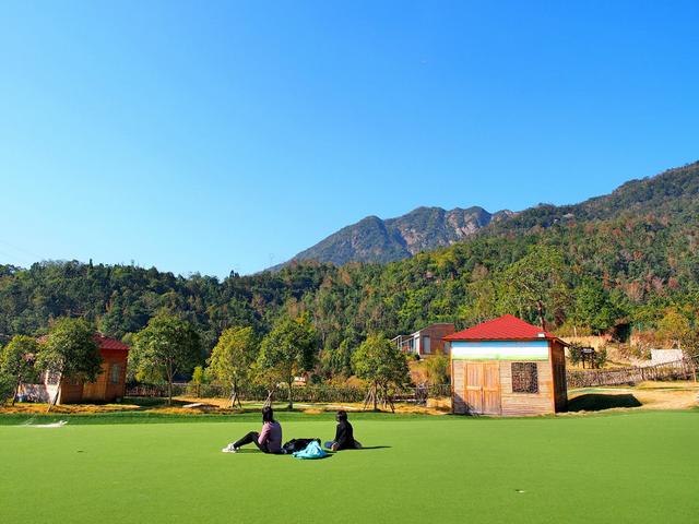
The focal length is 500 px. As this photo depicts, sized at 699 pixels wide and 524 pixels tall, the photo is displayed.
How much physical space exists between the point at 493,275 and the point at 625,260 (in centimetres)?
2114

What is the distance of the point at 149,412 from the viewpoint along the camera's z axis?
2066cm

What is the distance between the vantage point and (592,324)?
50.6 meters

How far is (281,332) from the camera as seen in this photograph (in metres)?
26.4

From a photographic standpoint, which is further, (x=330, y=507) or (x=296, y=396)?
(x=296, y=396)

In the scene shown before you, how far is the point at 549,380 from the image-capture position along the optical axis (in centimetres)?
1859

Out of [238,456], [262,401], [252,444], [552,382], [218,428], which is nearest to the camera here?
[238,456]

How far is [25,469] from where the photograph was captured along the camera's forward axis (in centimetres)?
611

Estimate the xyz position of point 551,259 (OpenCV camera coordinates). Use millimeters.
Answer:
(26726, -362, 65688)

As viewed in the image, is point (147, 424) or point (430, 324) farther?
point (430, 324)

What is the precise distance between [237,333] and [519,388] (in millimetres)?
16889

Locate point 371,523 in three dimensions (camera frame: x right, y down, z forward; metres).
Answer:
(0.17, 2.03, 3.84)

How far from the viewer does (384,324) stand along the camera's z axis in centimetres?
7925

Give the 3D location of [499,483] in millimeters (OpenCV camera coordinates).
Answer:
(1611, 2372, 5312)

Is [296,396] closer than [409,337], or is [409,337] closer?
[296,396]

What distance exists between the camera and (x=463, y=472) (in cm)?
592

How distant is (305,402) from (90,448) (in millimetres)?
28148

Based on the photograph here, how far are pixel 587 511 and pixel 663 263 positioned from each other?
3339 inches

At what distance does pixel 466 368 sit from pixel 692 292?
164 ft

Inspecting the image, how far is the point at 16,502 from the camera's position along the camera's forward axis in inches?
175

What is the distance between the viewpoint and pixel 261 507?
4.33m

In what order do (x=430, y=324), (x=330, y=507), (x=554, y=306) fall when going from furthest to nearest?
(x=430, y=324) > (x=554, y=306) > (x=330, y=507)

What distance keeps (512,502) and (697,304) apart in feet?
159
